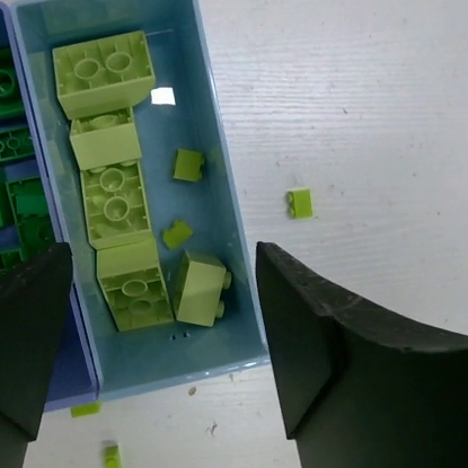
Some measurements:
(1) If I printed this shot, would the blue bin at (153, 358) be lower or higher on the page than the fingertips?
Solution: lower
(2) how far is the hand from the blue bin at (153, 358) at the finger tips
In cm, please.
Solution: about 8.0 cm
